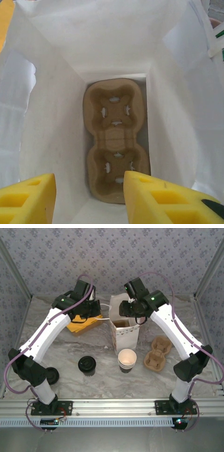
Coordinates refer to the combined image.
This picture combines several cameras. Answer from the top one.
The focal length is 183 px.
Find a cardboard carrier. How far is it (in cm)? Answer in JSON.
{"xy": [115, 145], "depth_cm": 32.6}
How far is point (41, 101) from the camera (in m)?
0.189
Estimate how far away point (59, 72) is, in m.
0.221
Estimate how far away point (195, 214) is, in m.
0.058
